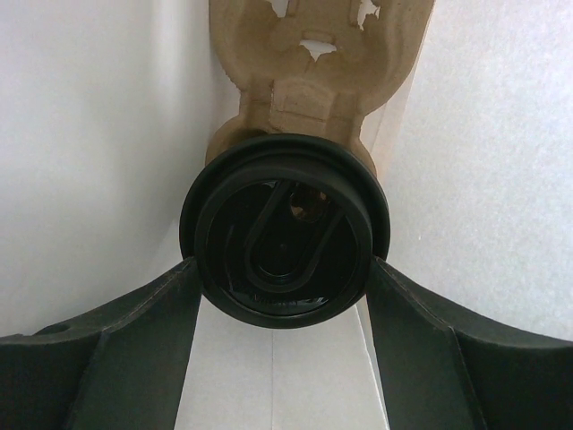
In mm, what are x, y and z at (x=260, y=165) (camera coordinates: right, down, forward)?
(-10, -19, 127)

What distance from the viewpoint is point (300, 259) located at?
0.468 feet

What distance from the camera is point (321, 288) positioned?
145 millimetres

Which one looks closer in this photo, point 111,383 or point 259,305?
point 111,383

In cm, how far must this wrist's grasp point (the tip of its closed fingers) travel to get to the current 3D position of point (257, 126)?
6.1

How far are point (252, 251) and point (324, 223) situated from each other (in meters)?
0.031

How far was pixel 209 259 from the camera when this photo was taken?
141mm

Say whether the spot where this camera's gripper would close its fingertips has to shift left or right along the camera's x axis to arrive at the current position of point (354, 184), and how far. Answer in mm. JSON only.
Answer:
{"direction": "right", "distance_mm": 28}

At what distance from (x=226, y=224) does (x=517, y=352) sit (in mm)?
107

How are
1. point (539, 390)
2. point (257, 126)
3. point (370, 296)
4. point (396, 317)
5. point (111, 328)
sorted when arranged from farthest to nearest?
point (257, 126) → point (370, 296) → point (396, 317) → point (111, 328) → point (539, 390)

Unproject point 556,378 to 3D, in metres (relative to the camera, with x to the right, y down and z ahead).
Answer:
(0.035, 0.021, 0.045)

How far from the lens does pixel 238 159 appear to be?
137 mm

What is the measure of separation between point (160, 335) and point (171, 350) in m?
0.011

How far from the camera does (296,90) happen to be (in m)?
0.143

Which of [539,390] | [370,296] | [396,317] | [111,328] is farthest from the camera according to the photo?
[370,296]

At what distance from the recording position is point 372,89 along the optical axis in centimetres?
14.3

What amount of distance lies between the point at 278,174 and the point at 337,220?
0.029 m

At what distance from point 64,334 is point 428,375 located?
0.077 m

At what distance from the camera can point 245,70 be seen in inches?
5.75

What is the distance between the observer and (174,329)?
105mm

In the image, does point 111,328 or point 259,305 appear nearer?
point 111,328

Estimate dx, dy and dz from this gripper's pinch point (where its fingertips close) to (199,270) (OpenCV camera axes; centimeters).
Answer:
(-3.3, 0.1, -1.0)

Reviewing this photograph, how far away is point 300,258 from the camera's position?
0.143 metres

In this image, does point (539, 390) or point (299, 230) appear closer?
point (539, 390)

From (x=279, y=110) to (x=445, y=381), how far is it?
0.117m

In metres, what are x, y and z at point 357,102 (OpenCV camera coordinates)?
(0.029, -0.048, 0.145)

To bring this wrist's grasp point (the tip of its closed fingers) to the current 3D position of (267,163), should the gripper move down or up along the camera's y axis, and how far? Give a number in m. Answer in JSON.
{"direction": "up", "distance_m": 0.039}
